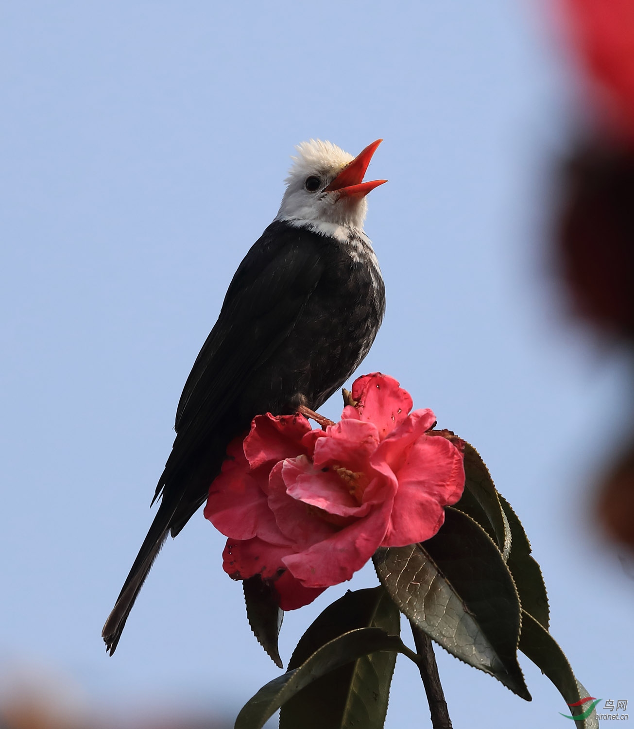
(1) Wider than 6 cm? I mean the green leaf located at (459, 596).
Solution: no
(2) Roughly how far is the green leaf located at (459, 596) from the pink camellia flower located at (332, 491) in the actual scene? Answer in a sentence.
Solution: Between the green leaf located at (459, 596) and the pink camellia flower located at (332, 491), the distance is 6.5 cm.
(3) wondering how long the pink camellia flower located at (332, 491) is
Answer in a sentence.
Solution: At full length, the pink camellia flower located at (332, 491) measures close to 10.3 cm.
